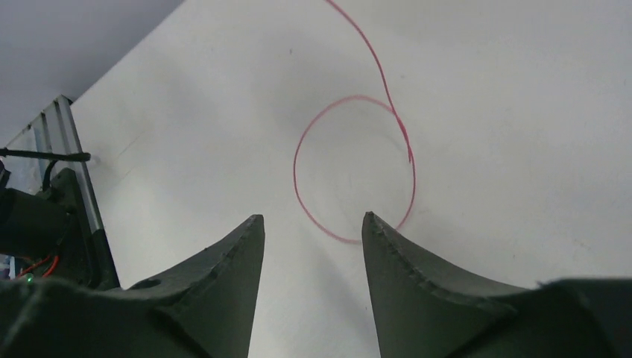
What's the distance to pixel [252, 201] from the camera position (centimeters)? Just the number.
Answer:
27.3
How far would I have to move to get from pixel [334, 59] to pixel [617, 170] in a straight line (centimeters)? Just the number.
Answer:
23.1
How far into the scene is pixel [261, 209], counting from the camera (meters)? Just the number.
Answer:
0.265
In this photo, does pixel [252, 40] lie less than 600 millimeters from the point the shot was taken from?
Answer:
yes
